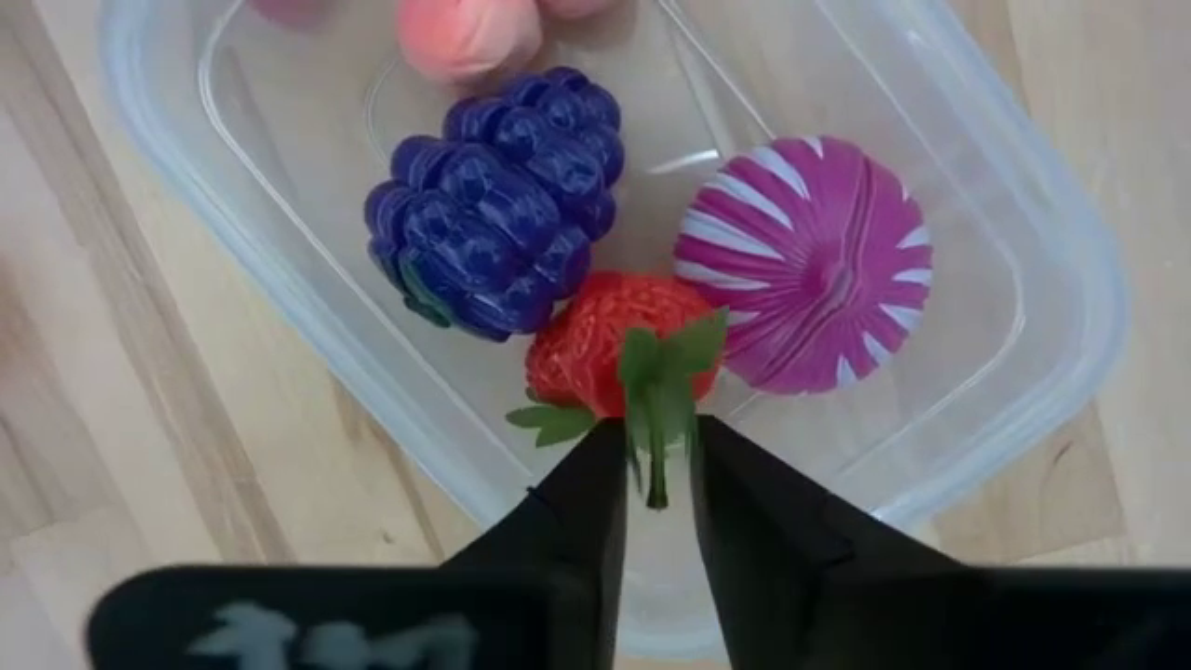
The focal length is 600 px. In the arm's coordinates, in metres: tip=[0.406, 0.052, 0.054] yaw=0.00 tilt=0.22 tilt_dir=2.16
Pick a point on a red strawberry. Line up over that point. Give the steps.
Red strawberry: pixel (600, 350)
Going straight down, the gripper lands at: (657, 433)
Gap right in the image ≈ -0.012 m
Gap up in the image ≈ 0.014 m
Image right, in the arm's axes = (cos(yaw), sin(yaw)) = (cos(0.00), sin(0.00)) = (1.000, 0.000)
Image up, in the arm's axes = (-sin(yaw), cos(yaw)) = (0.000, 1.000)
Move = gap right × image right + gap up × image up = -0.012 × (1.000, 0.000) + 0.014 × (0.000, 1.000) = (-0.012, 0.014) m
Goal = tip + move = (0.406, 0.052) + (-0.012, 0.014) = (0.394, 0.066) m
Distance to move = √((-0.012)² + 0.014²) = 0.018 m
Lined up already (within 0.02 m)? 0.018 < 0.02, so yes
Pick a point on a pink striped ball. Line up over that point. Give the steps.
Pink striped ball: pixel (810, 263)
Going straight down, the gripper lands at: (657, 433)
Gap right in the image ≈ 0.028 m
Gap up in the image ≈ 0.031 m
Image right, in the arm's axes = (cos(yaw), sin(yaw)) = (cos(0.00), sin(0.00)) = (1.000, 0.000)
Image up, in the arm's axes = (-sin(yaw), cos(yaw)) = (0.000, 1.000)
Move = gap right × image right + gap up × image up = 0.028 × (1.000, 0.000) + 0.031 × (0.000, 1.000) = (0.028, 0.031) m
Goal = tip + move = (0.406, 0.052) + (0.028, 0.031) = (0.434, 0.083) m
Distance to move = √(0.028² + 0.031²) = 0.042 m
Lined up already (within 0.02 m)? 0.042 ≥ 0.02, so no
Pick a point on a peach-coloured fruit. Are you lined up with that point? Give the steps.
Peach-coloured fruit: pixel (468, 36)
Going straight down, the gripper lands at: (657, 433)
Gap right in the image ≈ -0.041 m
Gap up in the image ≈ 0.077 m
Image right, in the arm's axes = (cos(yaw), sin(yaw)) = (cos(0.00), sin(0.00)) = (1.000, 0.000)
Image up, in the arm's axes = (-sin(yaw), cos(yaw)) = (0.000, 1.000)
Move = gap right × image right + gap up × image up = -0.041 × (1.000, 0.000) + 0.077 × (0.000, 1.000) = (-0.041, 0.077) m
Goal = tip + move = (0.406, 0.052) + (-0.041, 0.077) = (0.365, 0.129) m
Distance to move = √((-0.041)² + 0.077²) = 0.087 m
Lined up (within 0.02 m)? 0.087 ≥ 0.02, so no
